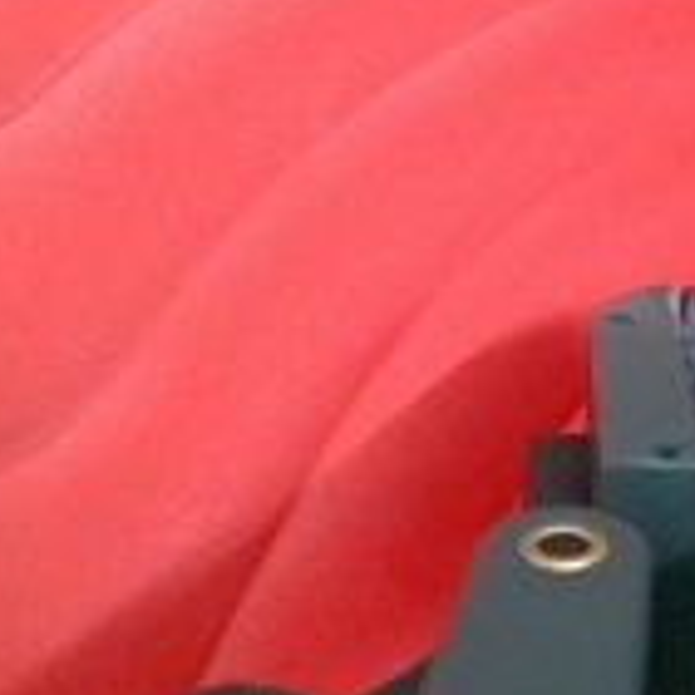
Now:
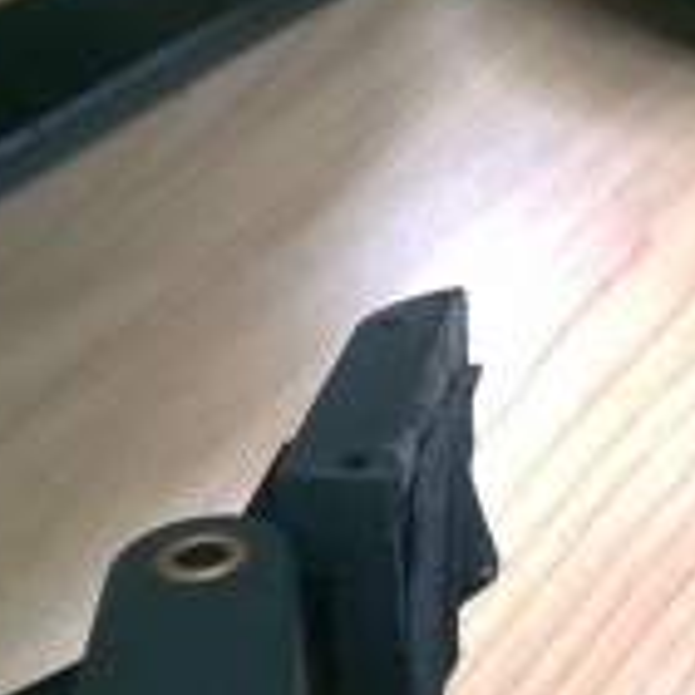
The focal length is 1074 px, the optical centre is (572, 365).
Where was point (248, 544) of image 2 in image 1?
on the gripper
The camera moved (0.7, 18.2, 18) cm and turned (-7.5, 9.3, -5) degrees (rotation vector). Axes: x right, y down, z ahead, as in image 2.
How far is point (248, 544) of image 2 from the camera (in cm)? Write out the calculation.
Same point in image 1: it moves with the camera, so can't triangulate
Depth ≈ 7.4 cm
